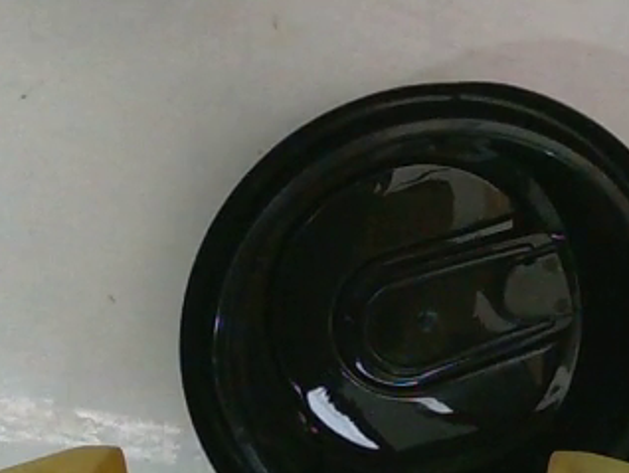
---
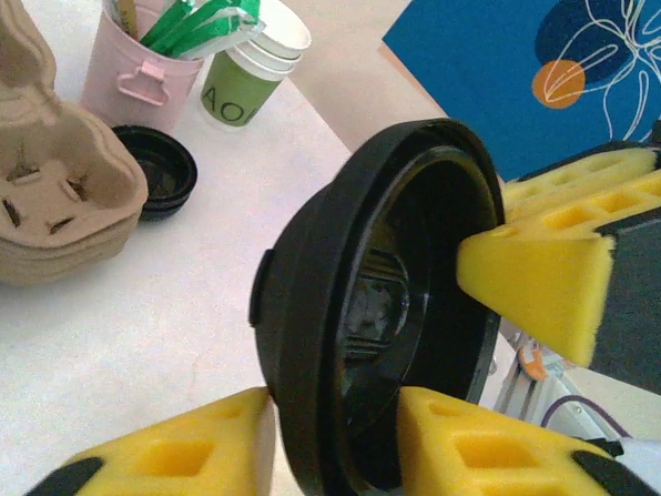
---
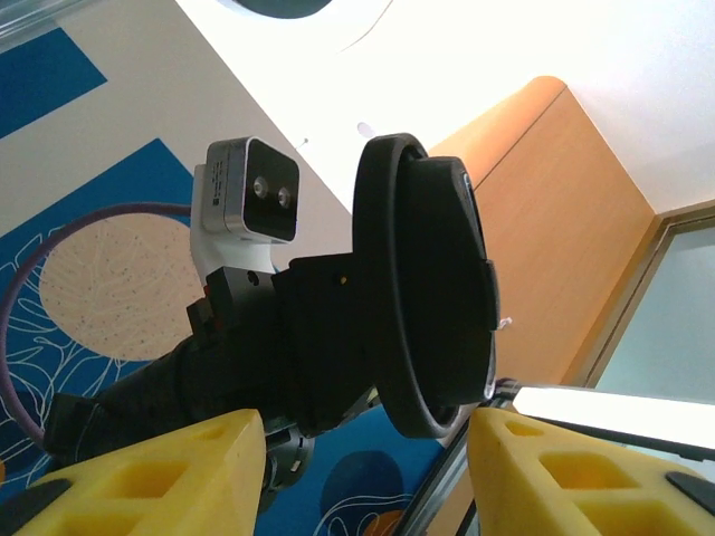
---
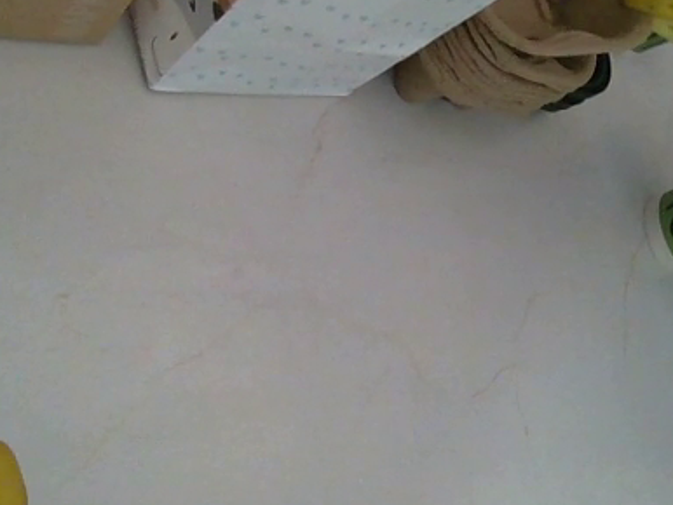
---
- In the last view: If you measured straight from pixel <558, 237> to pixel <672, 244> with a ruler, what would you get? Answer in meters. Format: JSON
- {"answer_m": 0.132}
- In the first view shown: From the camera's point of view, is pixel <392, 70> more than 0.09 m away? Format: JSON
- {"answer": true}
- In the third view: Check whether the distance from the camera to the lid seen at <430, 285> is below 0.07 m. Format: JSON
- {"answer": false}
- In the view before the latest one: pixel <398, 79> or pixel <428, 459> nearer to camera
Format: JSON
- {"answer": "pixel <428, 459>"}
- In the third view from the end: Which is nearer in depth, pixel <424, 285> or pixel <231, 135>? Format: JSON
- {"answer": "pixel <424, 285>"}
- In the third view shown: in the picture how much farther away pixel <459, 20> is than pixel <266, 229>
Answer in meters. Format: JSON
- {"answer_m": 1.256}
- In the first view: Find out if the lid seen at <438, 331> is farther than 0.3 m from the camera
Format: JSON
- {"answer": false}
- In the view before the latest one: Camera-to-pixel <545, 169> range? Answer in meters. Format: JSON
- {"answer_m": 1.375}
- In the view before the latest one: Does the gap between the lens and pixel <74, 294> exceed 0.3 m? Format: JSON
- {"answer": true}
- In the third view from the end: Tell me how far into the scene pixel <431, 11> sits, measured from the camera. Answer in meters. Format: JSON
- {"answer_m": 0.613}
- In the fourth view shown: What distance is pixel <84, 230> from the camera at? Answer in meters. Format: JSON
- {"answer_m": 0.250}
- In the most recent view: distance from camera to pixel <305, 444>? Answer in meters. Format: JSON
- {"answer_m": 0.284}
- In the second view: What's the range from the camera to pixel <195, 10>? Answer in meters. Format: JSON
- {"answer_m": 0.318}
